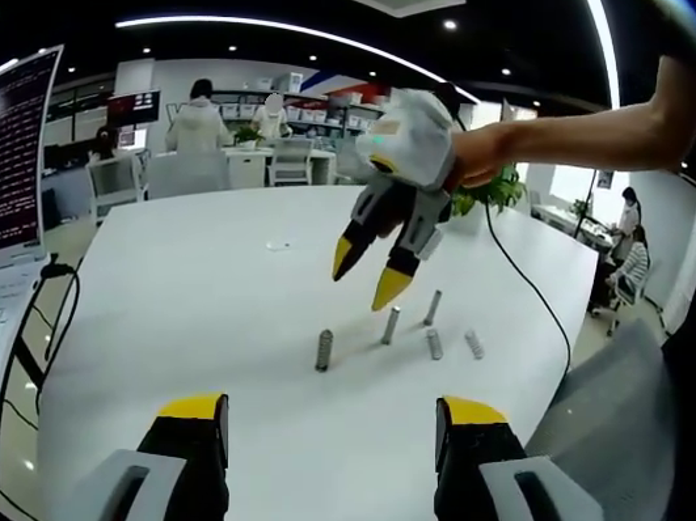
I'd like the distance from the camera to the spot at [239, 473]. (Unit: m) About 0.175 metres
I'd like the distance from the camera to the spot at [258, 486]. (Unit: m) About 0.169 metres
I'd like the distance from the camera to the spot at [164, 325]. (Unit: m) About 0.323 metres
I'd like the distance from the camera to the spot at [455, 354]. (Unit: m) About 0.363 metres
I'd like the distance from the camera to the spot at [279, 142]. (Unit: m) About 2.825 metres
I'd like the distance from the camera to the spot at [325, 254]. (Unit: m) About 0.604 metres
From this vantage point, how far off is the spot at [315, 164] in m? About 3.344 metres
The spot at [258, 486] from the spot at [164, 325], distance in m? About 0.263 metres
